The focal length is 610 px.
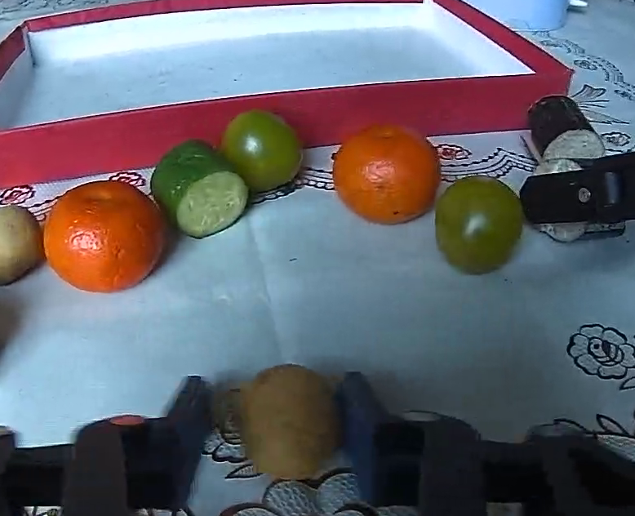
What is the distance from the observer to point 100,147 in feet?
0.849

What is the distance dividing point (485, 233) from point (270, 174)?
9.3 centimetres

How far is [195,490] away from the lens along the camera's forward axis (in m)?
0.144

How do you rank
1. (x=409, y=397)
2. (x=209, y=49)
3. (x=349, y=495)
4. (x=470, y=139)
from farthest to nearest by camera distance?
(x=209, y=49) > (x=470, y=139) > (x=409, y=397) > (x=349, y=495)

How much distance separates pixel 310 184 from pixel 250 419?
0.146m

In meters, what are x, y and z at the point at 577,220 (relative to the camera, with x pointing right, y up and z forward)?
(0.091, 0.013, 0.200)

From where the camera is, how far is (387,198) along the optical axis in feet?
0.761

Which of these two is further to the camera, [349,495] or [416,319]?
[416,319]

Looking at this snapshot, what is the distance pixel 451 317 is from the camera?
0.201m

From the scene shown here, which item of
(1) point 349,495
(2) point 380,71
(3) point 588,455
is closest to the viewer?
(3) point 588,455

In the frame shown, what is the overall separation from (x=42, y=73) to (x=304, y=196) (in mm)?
243

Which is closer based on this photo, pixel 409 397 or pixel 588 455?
pixel 588 455

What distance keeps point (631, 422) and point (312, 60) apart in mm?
304

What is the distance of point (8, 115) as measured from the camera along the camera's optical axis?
321mm

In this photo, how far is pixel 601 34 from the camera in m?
0.492

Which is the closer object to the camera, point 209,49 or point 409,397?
point 409,397

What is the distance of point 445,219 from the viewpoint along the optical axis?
0.214 metres

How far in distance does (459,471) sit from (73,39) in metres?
0.409

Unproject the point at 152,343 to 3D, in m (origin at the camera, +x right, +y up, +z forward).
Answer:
(-0.052, -0.027, 0.189)

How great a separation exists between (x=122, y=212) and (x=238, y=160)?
6.2cm

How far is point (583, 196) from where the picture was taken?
0.192 m

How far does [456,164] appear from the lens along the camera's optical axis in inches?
11.32

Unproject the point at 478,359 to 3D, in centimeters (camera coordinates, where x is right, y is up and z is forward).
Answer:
(5.0, -3.2, 18.5)
